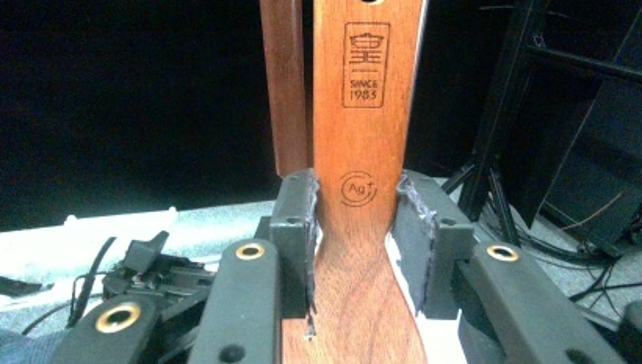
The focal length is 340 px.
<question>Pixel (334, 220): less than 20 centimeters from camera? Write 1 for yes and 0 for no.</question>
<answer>1</answer>
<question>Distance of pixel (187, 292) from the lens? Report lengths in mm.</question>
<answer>~328 millimeters</answer>
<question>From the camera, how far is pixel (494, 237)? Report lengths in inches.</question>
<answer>~56.5 inches</answer>
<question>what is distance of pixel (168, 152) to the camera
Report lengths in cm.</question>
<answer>~119.2 centimeters</answer>
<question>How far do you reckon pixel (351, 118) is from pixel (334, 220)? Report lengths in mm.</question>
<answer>~29 millimeters</answer>
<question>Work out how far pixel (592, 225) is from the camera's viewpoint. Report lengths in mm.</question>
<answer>~1341 millimeters</answer>
